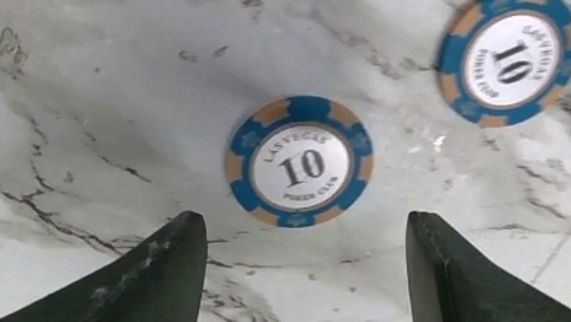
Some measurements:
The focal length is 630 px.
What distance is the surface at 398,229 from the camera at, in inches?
7.5
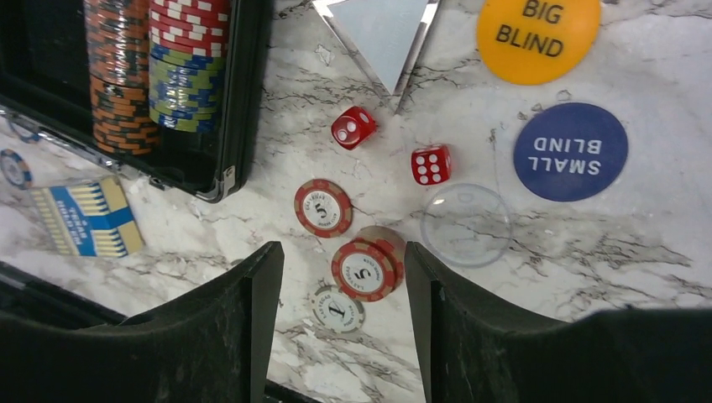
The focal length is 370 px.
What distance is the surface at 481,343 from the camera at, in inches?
2.3
